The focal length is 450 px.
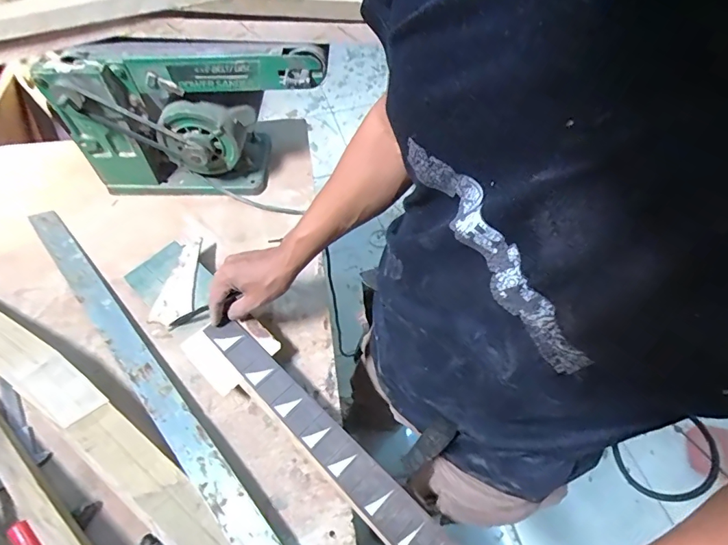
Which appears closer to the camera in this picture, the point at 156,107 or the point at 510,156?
the point at 510,156

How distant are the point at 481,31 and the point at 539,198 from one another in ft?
0.265

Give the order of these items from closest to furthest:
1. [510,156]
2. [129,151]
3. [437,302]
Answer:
[510,156] < [437,302] < [129,151]

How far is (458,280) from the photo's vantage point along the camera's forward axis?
0.984 feet

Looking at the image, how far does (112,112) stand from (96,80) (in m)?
0.047

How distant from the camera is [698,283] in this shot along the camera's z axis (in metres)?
0.175

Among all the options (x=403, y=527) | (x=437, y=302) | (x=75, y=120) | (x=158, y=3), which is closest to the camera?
(x=437, y=302)

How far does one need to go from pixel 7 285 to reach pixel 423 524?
2.401 ft

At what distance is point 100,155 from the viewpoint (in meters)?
0.772

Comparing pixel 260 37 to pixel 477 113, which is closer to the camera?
pixel 477 113

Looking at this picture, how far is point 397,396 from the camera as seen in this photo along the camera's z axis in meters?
0.511

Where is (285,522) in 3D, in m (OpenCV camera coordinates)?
(-0.098, 0.313, 0.560)

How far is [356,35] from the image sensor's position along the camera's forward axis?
65.5 cm

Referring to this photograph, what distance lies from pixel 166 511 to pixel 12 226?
2.027 feet

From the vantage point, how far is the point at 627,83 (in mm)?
161

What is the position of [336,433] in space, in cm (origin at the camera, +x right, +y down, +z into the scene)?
(-3.5, 20.8, 58.2)

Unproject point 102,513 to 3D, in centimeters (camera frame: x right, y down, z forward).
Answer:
(-32.7, 30.1, 56.0)

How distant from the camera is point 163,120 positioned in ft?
2.421

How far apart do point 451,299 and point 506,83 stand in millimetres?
158

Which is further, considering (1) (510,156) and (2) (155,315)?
(2) (155,315)

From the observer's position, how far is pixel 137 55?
64.9 centimetres

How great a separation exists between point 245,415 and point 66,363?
248 mm

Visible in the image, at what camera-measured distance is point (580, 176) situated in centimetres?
18.7
